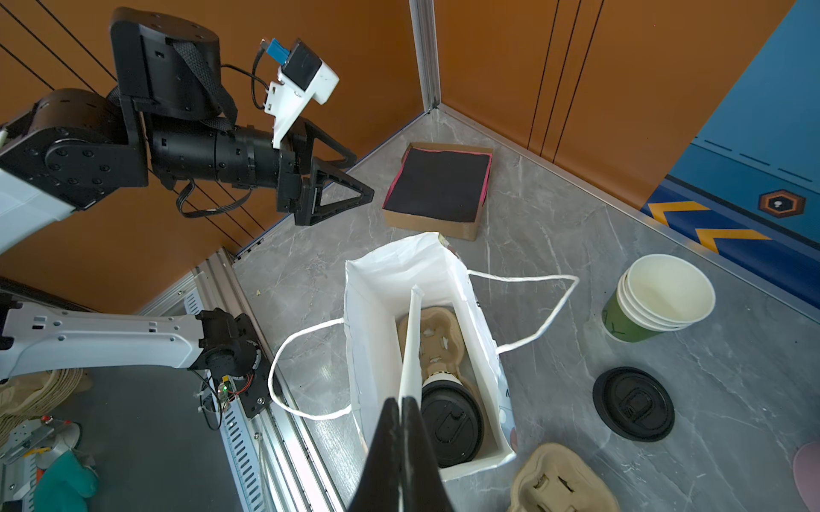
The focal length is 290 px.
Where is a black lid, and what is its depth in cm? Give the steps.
Position in the image: (633, 402)
Opposite edges: (610, 428), (657, 381)
Size in the image = sqrt((657 - 610)**2 + (428 - 381)**2) = 66 px
Actual size ~ 8.9 cm
Depth = focal length * actual size / size in the image = 290 * 8.9 / 66 = 39.1 cm
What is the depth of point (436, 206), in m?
0.627
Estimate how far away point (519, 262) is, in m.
0.570
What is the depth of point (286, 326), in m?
0.604
